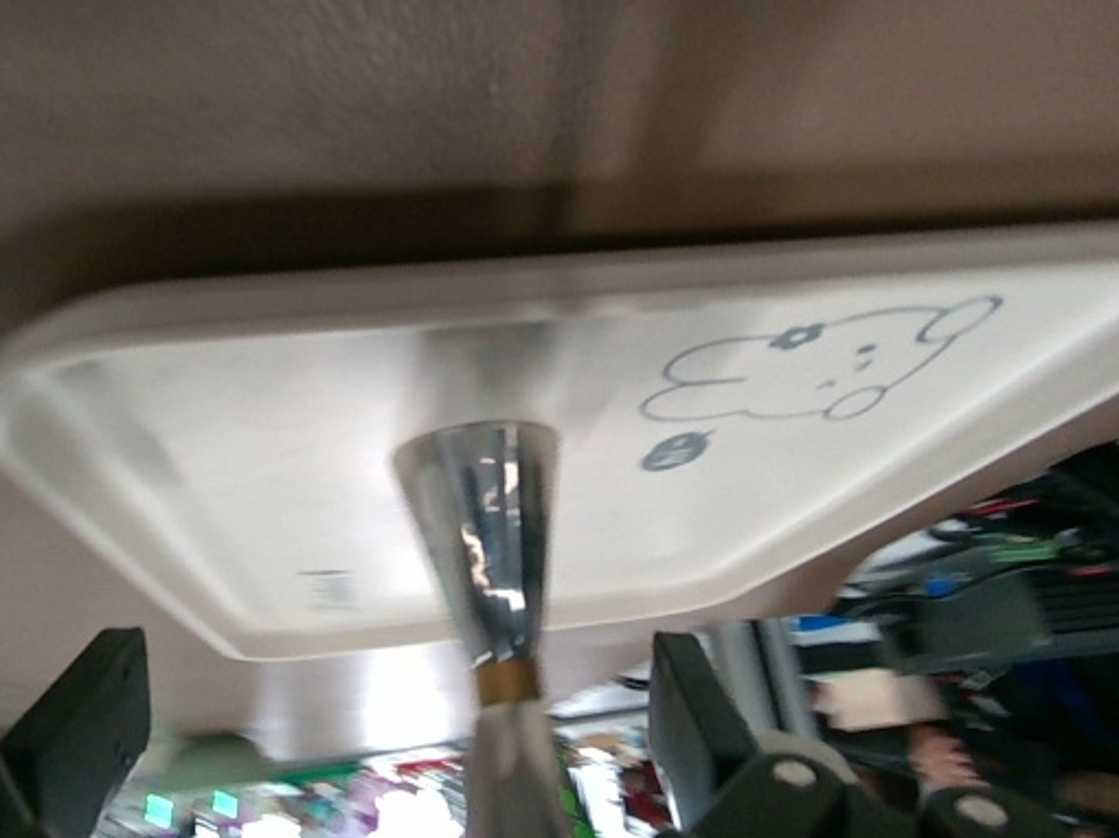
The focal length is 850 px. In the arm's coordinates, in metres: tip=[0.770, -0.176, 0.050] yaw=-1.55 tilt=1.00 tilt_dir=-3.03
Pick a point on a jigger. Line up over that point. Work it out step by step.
Jigger: pixel (477, 481)
Where the gripper would land: (372, 439)
Error right in the picture ~ 0.022 m
Error up in the picture ~ -0.004 m
Picture right, in the arm's axes = (cos(yaw), sin(yaw)) = (cos(-1.55), sin(-1.55)) = (0.021, -1.000)
Picture up, in the arm's axes = (-sin(yaw), cos(yaw)) = (1.000, 0.021)
Move = error right * picture right + error up * picture up = 0.022 * (0.021, -1.000) + (-0.004) * (1.000, 0.021) = (-0.004, -0.022) m
Target = tip + move = (0.770, -0.176) + (-0.004, -0.022) = (0.766, -0.198) m
Length of the move = sqrt((-0.004)**2 + (-0.022)**2) = 0.022 m
Lined up already (within 0.02 m)? 0.022 >= 0.02, so no
